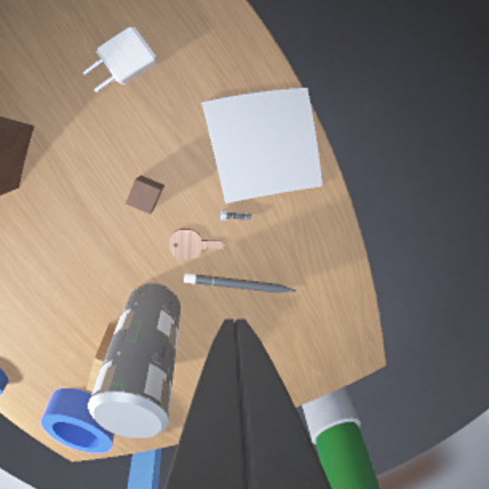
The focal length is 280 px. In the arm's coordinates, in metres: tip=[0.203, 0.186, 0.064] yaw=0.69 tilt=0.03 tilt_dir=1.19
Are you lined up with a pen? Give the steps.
Pen: pixel (235, 283)
Where the gripper would land: (222, 252)
Offset right in the picture: about 0.011 m
Offset up in the picture: about -0.027 m
Picture right, in the arm's axes = (cos(yaw), sin(yaw)) = (cos(0.69), sin(0.69)) = (0.771, 0.637)
Picture up, in the arm's axes = (-sin(yaw), cos(yaw)) = (-0.637, 0.771)
Move = offset right * picture right + offset up * picture up = 0.011 * (0.771, 0.637) + (-0.027) * (-0.637, 0.771) = (0.026, -0.014) m
Target = tip + move = (0.203, 0.186) + (0.026, -0.014) = (0.229, 0.172) m
Distance to move = sqrt(0.026^2 + (-0.014)^2) = 0.030 m
Lined up (within 0.02 m)? 0.030 >= 0.02, so no
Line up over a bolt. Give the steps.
Bolt: pixel (234, 216)
Where the gripper would land: (222, 252)
Offset right in the picture: about 0.008 m
Offset up in the picture: about 0.035 m
Picture right, in the arm's axes = (cos(yaw), sin(yaw)) = (cos(0.69), sin(0.69)) = (0.771, 0.637)
Picture up, in the arm's axes = (-sin(yaw), cos(yaw)) = (-0.637, 0.771)
Move = offset right * picture right + offset up * picture up = 0.008 * (0.771, 0.637) + 0.035 * (-0.637, 0.771) = (-0.016, 0.032) m
Target = tip + move = (0.203, 0.186) + (-0.016, 0.032) = (0.187, 0.218) m
Distance to move = sqrt((-0.016)^2 + 0.032^2) = 0.036 m
Lined up to begin with (within 0.02 m)? 0.036 >= 0.02, so no
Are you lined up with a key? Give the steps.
Key: pixel (190, 243)
Where the gripper would land: (222, 252)
Offset right in the picture: about -0.028 m
Offset up in the picture: about 0.010 m
Picture right, in the arm's axes = (cos(yaw), sin(yaw)) = (cos(0.69), sin(0.69)) = (0.771, 0.637)
Picture up, in the arm's axes = (-sin(yaw), cos(yaw)) = (-0.637, 0.771)
Move = offset right * picture right + offset up * picture up = -0.028 * (0.771, 0.637) + 0.010 * (-0.637, 0.771) = (-0.028, -0.010) m
Target = tip + move = (0.203, 0.186) + (-0.028, -0.010) = (0.175, 0.176) m
Distance to move = sqrt((-0.028)^2 + (-0.010)^2) = 0.030 m
Lined up (within 0.02 m)? 0.030 >= 0.02, so no
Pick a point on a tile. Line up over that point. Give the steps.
Tile: pixel (264, 143)
Where the gripper would land: (222, 252)
Offset right in the picture: about 0.030 m
Offset up in the picture: about 0.096 m
Picture right, in the arm's axes = (cos(yaw), sin(yaw)) = (cos(0.69), sin(0.69)) = (0.771, 0.637)
Picture up, in the arm's axes = (-sin(yaw), cos(yaw)) = (-0.637, 0.771)
Move = offset right * picture right + offset up * picture up = 0.030 * (0.771, 0.637) + 0.096 * (-0.637, 0.771) = (-0.038, 0.093) m
Target = tip + move = (0.203, 0.186) + (-0.038, 0.093) = (0.165, 0.279) m
Distance to move = sqrt((-0.038)^2 + 0.093^2) = 0.100 m
Lined up to begin with (within 0.02 m)? 0.100 >= 0.02, so no
